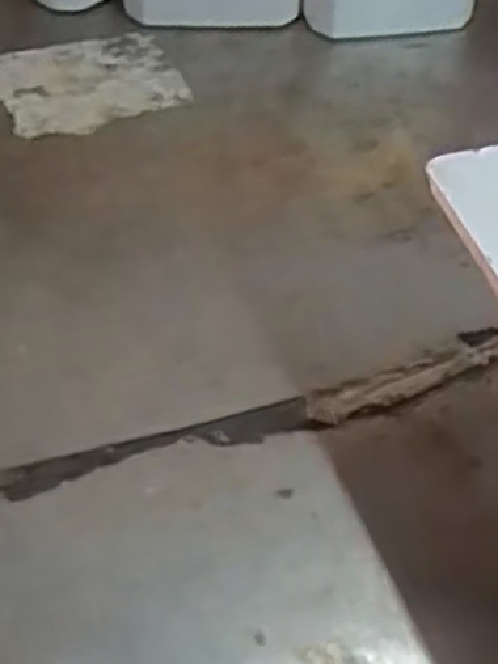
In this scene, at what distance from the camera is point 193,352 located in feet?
1.57

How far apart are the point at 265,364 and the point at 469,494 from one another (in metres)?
0.11

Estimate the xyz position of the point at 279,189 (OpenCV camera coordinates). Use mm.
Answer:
(17, -78, 548)

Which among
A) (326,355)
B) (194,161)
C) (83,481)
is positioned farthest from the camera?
(194,161)

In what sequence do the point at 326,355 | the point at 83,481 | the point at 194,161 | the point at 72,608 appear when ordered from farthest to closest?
the point at 194,161 → the point at 326,355 → the point at 83,481 → the point at 72,608

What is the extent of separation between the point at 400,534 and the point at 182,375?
122mm

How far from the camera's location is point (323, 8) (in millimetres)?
627

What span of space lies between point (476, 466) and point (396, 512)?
3.9cm

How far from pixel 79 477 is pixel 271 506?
8.1 cm

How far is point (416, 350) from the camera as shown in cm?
47.7

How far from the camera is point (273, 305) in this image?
0.50m

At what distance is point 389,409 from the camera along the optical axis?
45.6cm

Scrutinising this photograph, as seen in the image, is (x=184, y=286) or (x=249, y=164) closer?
(x=184, y=286)

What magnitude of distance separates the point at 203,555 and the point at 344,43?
0.36 meters

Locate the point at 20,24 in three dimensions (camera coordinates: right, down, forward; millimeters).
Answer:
(-145, -196, 651)

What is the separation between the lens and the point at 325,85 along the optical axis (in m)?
0.60

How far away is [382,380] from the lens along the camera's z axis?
46.7cm

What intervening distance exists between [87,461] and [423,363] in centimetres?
15.8

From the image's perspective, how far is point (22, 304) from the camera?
0.50 m

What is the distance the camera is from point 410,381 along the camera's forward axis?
0.47 m

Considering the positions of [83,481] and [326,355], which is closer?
[83,481]

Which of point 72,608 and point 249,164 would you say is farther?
point 249,164

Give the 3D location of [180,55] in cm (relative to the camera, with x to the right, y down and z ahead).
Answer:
(-4.2, -17.1, 62.2)
